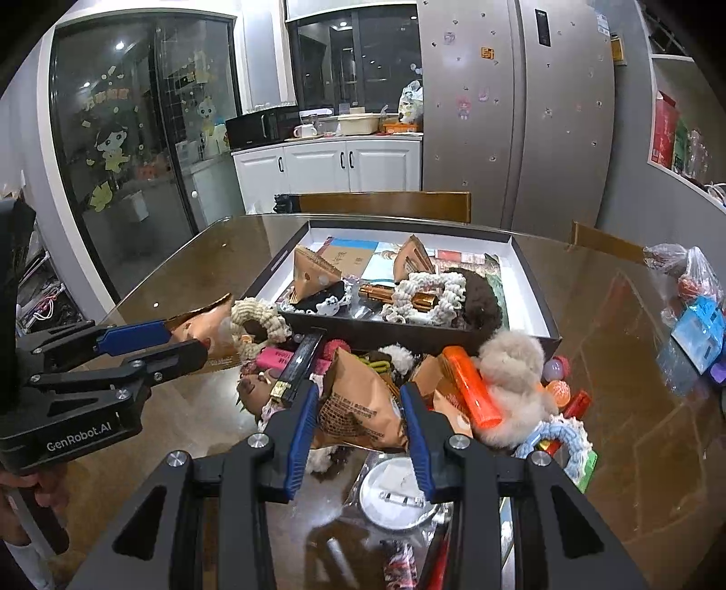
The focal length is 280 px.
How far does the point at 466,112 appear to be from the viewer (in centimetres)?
84.9

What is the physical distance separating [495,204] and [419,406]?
1.260 metres

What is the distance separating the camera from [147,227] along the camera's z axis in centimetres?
164.3

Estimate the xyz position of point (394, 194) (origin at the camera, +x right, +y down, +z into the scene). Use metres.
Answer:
(0.082, -0.267, 0.580)

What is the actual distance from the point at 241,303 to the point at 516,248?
1.123 feet

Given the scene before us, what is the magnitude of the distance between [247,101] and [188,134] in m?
0.611

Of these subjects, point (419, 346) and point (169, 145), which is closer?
point (419, 346)

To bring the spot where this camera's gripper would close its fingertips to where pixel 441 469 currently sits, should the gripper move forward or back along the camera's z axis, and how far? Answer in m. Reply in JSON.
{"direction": "back", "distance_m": 0.063}

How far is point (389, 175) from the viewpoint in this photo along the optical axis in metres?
1.512

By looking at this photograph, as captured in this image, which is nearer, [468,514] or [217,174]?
[468,514]

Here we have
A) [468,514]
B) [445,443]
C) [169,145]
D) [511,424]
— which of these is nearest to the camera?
[468,514]

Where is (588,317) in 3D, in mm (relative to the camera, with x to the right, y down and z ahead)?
(298, 4, 269)

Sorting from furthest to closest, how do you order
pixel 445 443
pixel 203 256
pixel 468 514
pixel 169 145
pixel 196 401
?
pixel 169 145 → pixel 203 256 → pixel 196 401 → pixel 445 443 → pixel 468 514

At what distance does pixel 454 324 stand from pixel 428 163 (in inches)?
42.80

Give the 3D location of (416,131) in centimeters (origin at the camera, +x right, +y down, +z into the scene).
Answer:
(35.5, -110.3, 140.4)

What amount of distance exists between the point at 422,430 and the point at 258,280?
0.263 m

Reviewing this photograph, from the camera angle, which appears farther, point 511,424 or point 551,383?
point 551,383

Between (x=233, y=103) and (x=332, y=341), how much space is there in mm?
2361

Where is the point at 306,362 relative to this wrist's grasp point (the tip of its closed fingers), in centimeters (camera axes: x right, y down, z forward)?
(-4.1, 0.2, 8.6)

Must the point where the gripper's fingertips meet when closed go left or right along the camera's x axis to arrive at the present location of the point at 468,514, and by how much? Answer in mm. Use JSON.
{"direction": "right", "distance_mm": 23}

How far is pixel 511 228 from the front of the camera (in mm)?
1119

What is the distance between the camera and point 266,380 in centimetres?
20.6

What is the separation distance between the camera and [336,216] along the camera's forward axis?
534 millimetres

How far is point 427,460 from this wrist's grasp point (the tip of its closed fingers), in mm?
63

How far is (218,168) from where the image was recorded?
176.3 centimetres

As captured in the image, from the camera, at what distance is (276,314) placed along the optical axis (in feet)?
0.792

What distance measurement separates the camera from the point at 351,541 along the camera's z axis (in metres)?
0.137
